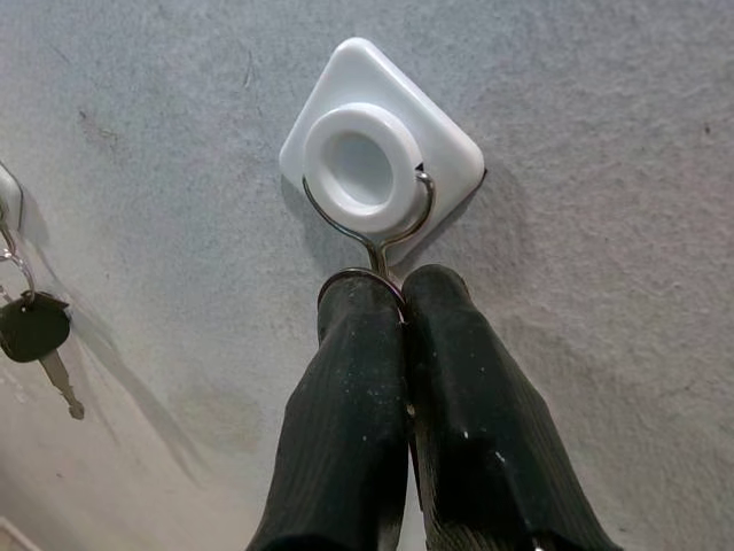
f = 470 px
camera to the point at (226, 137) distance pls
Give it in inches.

It's 5.1 in away.

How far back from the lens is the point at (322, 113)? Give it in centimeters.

Approximately 10.3 cm.

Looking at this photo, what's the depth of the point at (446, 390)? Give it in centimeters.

It's 6.3 cm away.

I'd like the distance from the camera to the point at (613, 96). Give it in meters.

The point at (613, 96) sits about 0.077 m away.

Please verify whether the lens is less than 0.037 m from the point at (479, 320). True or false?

False.

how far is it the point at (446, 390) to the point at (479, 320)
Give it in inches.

approx 1.1 in

